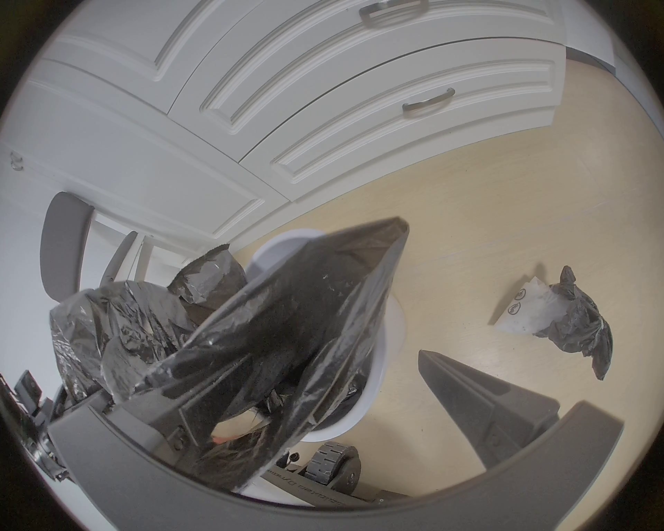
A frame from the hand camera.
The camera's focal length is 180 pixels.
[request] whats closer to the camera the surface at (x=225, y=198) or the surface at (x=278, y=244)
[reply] The surface at (x=278, y=244).
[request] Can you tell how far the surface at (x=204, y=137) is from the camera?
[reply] 257 mm.
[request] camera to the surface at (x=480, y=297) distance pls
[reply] 267 mm.
